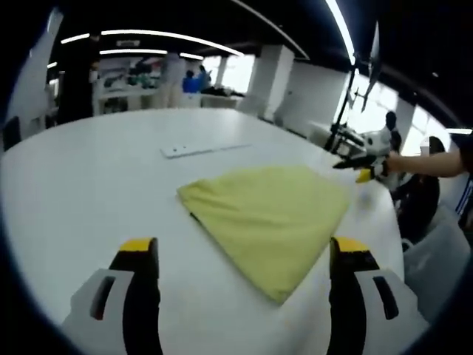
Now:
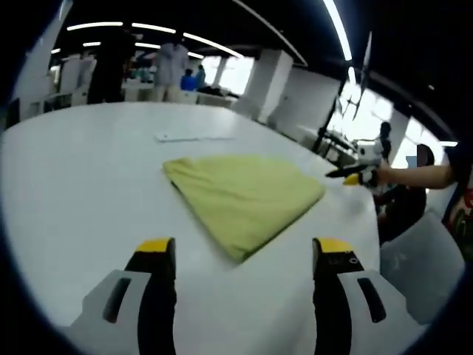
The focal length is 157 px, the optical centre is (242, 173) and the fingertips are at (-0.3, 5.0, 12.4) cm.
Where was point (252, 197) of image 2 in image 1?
[283, 221]
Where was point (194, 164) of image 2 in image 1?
[212, 187]
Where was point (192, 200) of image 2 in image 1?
[218, 235]
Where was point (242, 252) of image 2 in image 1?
[284, 295]
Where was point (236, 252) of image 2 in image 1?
[280, 296]
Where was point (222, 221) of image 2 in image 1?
[257, 260]
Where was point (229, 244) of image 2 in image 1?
[272, 288]
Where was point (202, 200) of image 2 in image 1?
[228, 233]
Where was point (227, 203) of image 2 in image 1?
[257, 233]
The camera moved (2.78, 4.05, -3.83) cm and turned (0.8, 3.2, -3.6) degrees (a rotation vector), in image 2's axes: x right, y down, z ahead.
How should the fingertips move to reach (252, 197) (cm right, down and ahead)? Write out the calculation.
In image 1: (283, 221)
Lens distortion: too large to triangulate
Depth ≈ 27.1 cm
Right of the camera = (x − centre x) × depth ÷ focal length = (252 − 242) × 27.1 ÷ 157 = 1.7 cm
Down from the camera = (y − centre y) × depth ÷ focal length = (197 − 173) × 27.1 ÷ 157 = 4.1 cm
Offset = (right, down, depth) − fingertips = (1.7, 4.1, 27.1) − (-0.3, 5.0, 12.4) = (2.0, -0.9, 14.7) cm
Is that point where the fingertips would close? no
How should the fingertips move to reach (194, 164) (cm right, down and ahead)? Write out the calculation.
In image 1: (212, 187)
Lens distortion: small
Corrected for the turn = (212, 187) rotated by (-0.8, -3.2, 3.6) degrees = (202, 187)
Shift in y = 187 − 164 = 23 px
Pixels from centre = 187 − 173 = 14 px
Depth = (focal length × move down − pixels from centre × move ahead) ÷ shift = (157 × 4.05 − 14 × (-3.83)) ÷ 23 = (635.85 − (-53.62)) ÷ 23 = 689.47 ÷ 23 = 30.0 cm
Right of the camera ≈ -9.6 cm
Down from the camera ≈ -1.8 cm
Offset = (right, down, depth) − fingertips = (-9.6, -1.8, 30.0) − (-0.3, 5.0, 12.4) = (-9.3, -6.8, 17.6) cm
Is that point where the fingertips would close? no
